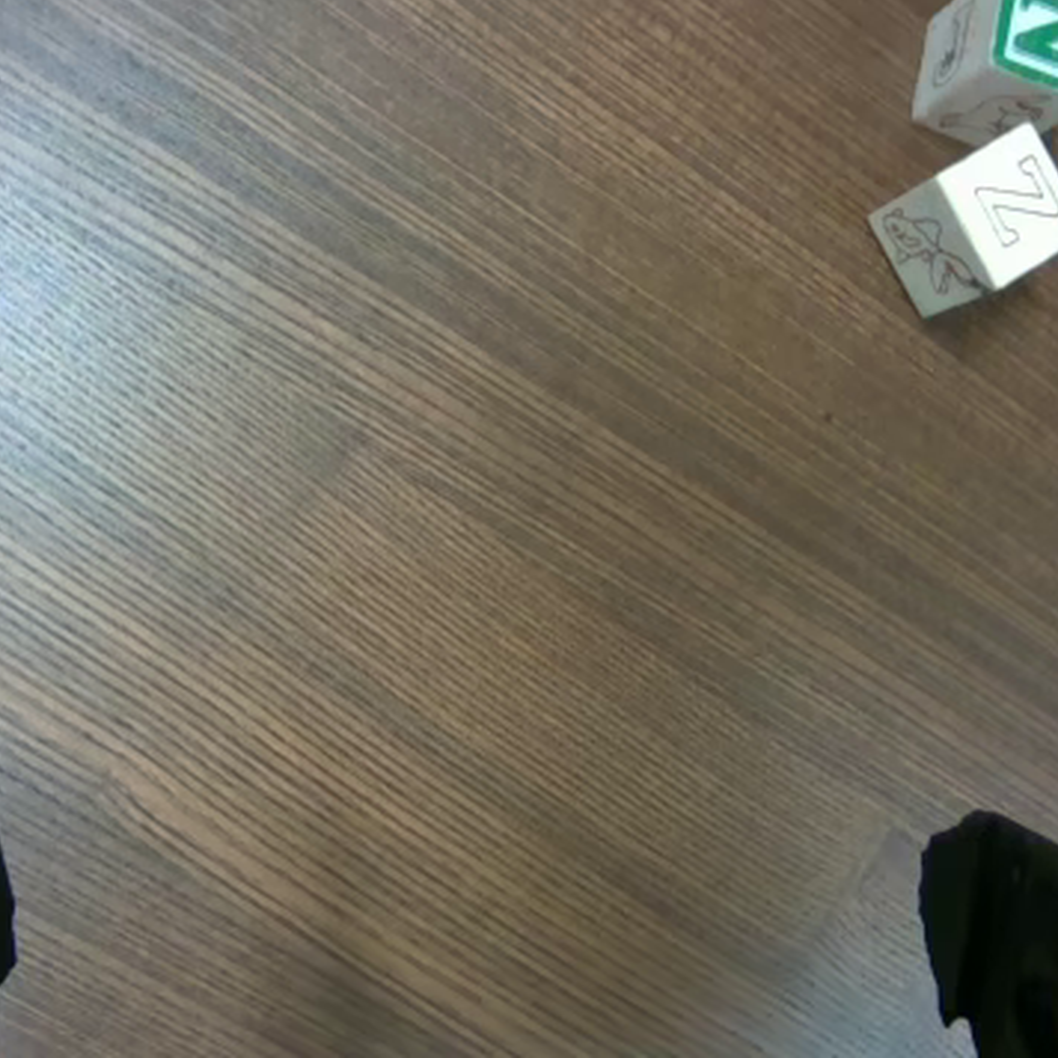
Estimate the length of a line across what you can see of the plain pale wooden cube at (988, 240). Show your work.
Real size ≈ 2.9 cm
Edge pixels: (947, 171), (1011, 278)
Size in the image = √((1011 - 947)² + (278 - 171)²) = 125 px
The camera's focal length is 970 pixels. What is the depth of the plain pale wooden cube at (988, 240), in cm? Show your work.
Depth = focal length · real size / size in the image = 970 · 2.9 / 125 = 22.5 cm
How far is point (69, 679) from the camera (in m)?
0.212
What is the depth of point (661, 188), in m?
0.243
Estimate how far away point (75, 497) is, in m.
0.214
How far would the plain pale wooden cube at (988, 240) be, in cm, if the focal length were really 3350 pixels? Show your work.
Depth = focal length · real size / size in the image = 3350 · 2.9 / 125 = 77.7 cm
